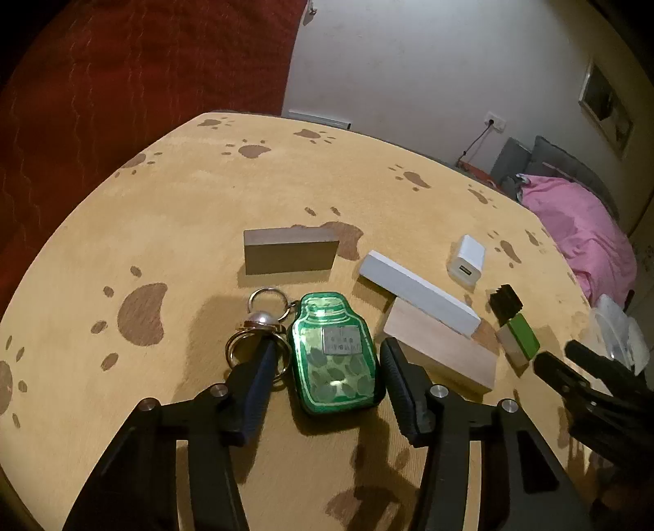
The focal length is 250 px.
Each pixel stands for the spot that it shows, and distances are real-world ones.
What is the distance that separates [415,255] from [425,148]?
1.60 meters

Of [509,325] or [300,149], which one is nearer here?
[509,325]

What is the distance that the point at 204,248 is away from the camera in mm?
162

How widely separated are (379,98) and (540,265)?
56.67 inches

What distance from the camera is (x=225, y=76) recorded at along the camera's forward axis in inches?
16.52

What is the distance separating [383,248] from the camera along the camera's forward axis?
206 millimetres

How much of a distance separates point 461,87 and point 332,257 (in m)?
1.72

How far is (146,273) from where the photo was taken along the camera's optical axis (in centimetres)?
13.7

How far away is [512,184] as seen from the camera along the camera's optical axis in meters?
1.27

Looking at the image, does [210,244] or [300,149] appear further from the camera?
[300,149]

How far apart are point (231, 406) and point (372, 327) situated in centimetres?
10.3

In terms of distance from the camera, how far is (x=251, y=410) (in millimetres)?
74

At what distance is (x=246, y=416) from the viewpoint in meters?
0.07

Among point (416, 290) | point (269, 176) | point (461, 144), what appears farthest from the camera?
point (461, 144)

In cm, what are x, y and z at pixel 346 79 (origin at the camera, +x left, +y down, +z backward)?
(-11.0, -118.7, -116.7)

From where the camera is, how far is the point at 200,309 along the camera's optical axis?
0.439ft

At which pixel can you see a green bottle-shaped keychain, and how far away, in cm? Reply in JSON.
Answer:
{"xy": [332, 352], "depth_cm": 11.8}

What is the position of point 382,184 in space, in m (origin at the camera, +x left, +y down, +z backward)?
(-0.065, -0.110, -0.282)
